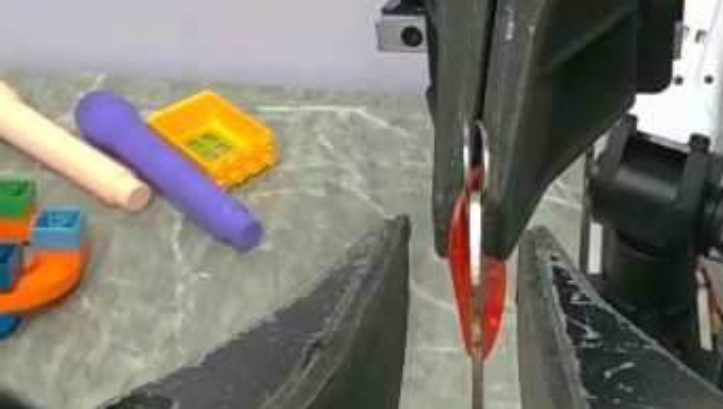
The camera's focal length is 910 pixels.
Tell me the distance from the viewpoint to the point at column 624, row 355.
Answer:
90 mm
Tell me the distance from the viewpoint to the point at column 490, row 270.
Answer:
172 mm
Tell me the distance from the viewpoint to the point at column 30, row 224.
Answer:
734 mm
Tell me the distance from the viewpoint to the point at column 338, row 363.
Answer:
92 mm
